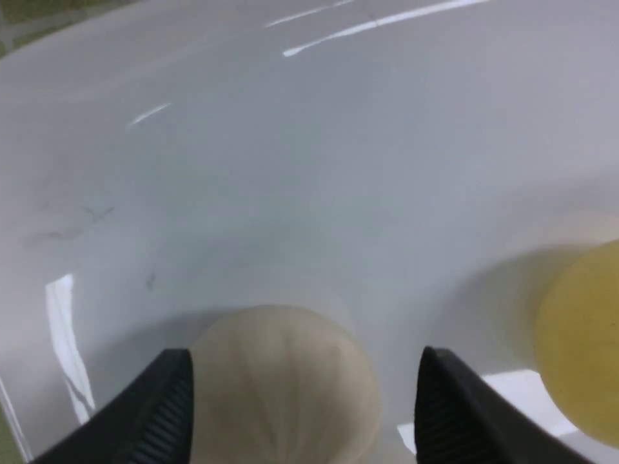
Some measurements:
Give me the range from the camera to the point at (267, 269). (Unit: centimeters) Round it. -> Approximately 16 centimetres.
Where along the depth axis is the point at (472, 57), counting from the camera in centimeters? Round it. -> Approximately 15 centimetres.
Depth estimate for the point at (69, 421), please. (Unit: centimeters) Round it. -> Approximately 15 centimetres.
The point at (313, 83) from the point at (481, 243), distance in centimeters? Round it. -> Approximately 6 centimetres.
